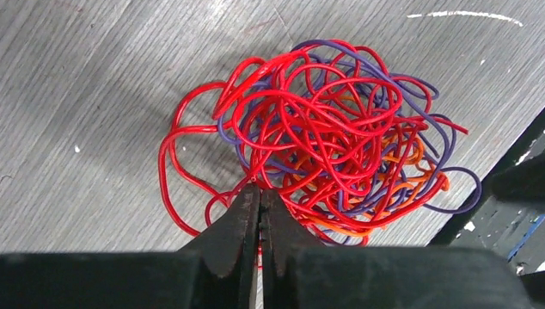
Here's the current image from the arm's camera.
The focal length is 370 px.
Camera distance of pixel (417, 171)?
The depth at pixel (417, 171) is 21.0 cm.
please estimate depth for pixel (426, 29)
In this image, the depth of pixel (426, 29) is roughly 19.3 cm.
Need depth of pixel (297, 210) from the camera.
From the lens, pixel (297, 210) is about 16.1 cm away.
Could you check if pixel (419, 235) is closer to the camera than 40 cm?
Yep
